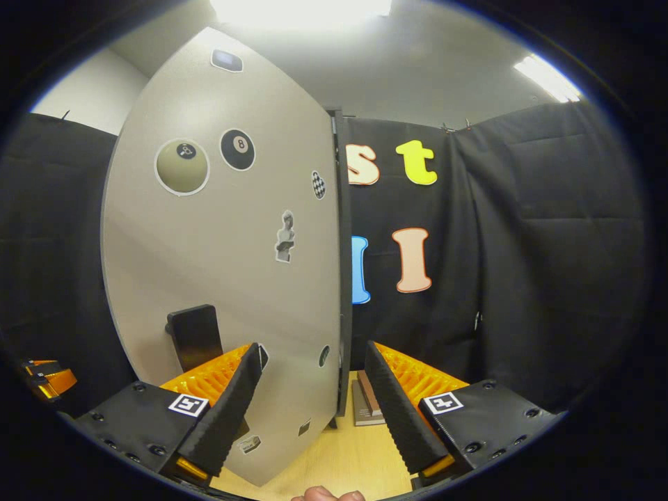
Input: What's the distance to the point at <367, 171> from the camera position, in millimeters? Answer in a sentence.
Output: The point at <367, 171> appears at a camera distance of 937 millimeters.
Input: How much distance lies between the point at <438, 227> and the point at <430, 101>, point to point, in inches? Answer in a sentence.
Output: As the crow flies, the point at <438, 227> to the point at <430, 101> is 34.3 inches.
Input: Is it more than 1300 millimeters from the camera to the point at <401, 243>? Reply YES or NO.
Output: NO
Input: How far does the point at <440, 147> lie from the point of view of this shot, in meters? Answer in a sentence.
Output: The point at <440, 147> has a depth from the camera of 1.037 meters.
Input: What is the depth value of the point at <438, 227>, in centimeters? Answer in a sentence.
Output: From the lens, the point at <438, 227> is about 97.6 centimeters away.
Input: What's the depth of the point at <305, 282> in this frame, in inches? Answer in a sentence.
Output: The point at <305, 282> lies at roughly 11.3 inches from the camera.
